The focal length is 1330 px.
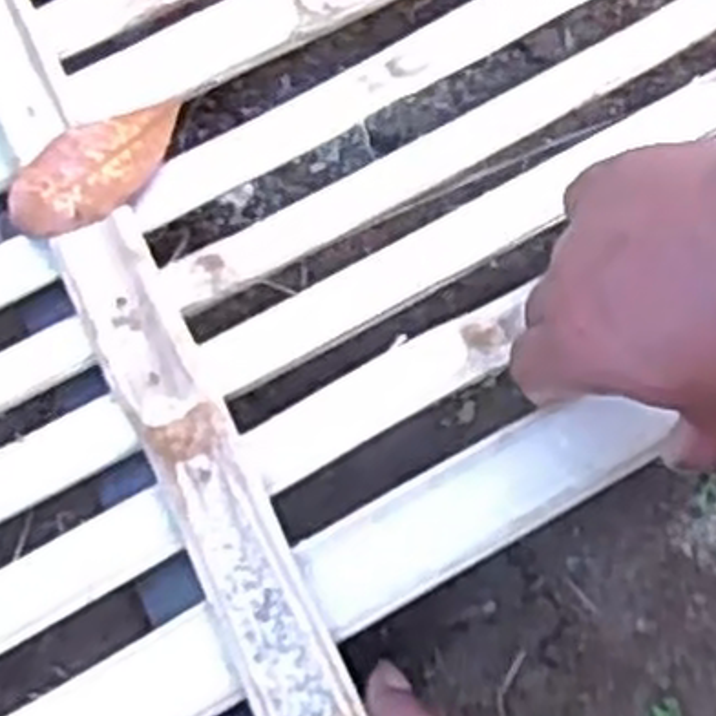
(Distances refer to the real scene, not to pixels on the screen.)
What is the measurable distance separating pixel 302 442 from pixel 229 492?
3.3 centimetres

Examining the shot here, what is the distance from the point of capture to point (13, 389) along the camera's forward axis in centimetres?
51.3

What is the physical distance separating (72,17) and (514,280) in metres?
0.217

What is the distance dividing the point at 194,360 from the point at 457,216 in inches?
4.57

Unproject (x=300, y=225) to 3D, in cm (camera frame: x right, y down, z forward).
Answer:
(-2.2, -5.2, 52.1)

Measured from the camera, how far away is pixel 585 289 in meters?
0.423

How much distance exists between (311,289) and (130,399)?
7.8cm

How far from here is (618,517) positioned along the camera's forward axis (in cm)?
53.2

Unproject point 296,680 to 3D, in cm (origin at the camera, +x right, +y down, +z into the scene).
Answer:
(-2.0, 10.7, 45.6)

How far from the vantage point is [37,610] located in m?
0.482

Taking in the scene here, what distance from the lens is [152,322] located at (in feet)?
1.657

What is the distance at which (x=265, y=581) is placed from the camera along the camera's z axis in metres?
0.469

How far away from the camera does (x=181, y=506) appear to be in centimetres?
48.1

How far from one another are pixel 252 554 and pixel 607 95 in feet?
0.753

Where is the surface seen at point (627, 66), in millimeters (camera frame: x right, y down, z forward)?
(111, -120, 534)

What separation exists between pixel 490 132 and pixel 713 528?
0.183m

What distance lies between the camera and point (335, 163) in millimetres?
577

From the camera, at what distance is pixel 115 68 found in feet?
1.792
